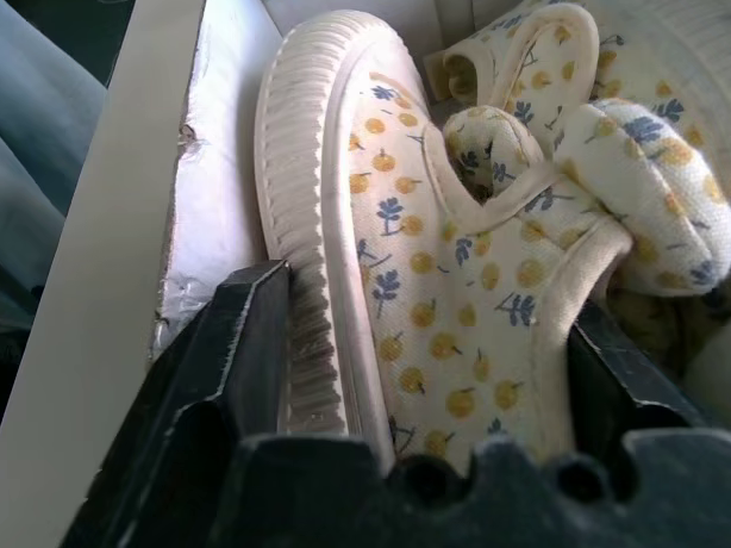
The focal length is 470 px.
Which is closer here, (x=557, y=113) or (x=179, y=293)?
(x=179, y=293)

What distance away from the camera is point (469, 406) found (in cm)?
8.6

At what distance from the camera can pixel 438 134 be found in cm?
12.1

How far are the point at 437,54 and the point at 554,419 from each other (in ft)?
0.48

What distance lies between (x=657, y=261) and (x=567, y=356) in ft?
0.07

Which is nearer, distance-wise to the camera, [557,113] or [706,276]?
[706,276]

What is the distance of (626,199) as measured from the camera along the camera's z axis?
0.254 feet

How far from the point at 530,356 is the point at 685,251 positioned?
29 millimetres

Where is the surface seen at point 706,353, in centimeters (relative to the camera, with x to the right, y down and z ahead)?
(5.9, 1.4, 8.1)

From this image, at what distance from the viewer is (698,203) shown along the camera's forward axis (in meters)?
0.07

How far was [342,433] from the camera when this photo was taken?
0.09 metres

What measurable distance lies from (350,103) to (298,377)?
0.06 metres

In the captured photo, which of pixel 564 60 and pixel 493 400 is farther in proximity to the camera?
pixel 564 60

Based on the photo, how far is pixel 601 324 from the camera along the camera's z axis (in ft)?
0.24

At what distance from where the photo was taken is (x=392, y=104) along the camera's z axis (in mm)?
120

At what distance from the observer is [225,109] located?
0.12m

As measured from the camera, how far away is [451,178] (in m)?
0.11

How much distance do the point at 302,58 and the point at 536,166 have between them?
63 millimetres

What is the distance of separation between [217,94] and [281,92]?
0.02 meters

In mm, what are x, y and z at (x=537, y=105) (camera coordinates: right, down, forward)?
(45, -44, 122)

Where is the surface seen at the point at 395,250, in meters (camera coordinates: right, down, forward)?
(0.006, -0.005, 0.099)
